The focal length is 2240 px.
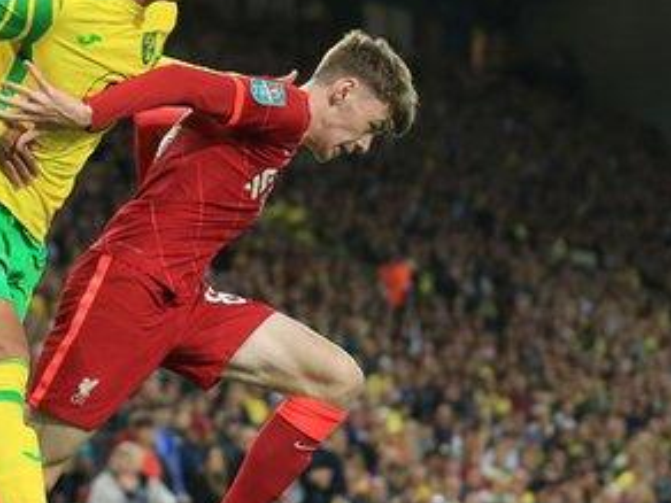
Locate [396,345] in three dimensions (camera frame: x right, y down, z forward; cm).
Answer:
(75, 116, 2761)

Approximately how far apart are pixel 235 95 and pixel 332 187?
82.3 ft

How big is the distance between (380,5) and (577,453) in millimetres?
18287

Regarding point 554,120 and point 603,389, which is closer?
point 603,389

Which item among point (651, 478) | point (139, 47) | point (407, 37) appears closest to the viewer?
point (139, 47)

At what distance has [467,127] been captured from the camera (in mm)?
37894

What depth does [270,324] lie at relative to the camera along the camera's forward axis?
812 cm

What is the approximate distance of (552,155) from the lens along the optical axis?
39047 millimetres

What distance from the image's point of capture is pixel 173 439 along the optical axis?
19.6m

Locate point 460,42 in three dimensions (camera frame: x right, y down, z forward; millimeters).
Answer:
(2497, -4171, 44714)

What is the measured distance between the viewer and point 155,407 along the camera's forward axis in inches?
797

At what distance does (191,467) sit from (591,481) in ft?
22.4

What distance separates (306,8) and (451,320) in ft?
40.9

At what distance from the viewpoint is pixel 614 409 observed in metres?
28.7

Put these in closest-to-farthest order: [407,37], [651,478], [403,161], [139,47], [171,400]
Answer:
[139,47]
[171,400]
[651,478]
[403,161]
[407,37]

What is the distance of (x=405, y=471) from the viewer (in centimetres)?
2294

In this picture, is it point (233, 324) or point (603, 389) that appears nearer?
point (233, 324)

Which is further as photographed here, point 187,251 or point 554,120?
point 554,120

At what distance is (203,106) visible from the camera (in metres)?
7.65

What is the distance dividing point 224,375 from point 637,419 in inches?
841

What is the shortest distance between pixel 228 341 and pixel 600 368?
22641 millimetres

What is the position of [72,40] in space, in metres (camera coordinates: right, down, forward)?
(-0.90, -0.72, 7.63)

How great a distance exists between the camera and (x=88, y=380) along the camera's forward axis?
778cm
